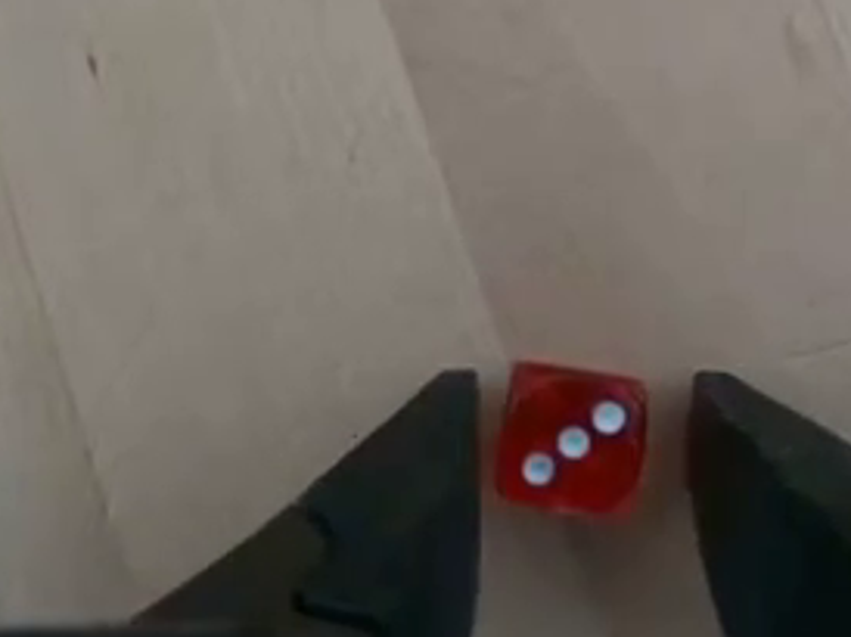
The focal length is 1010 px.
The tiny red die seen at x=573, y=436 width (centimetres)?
1.4 centimetres
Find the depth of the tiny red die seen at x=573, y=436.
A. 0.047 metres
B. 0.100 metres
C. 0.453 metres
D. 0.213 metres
B
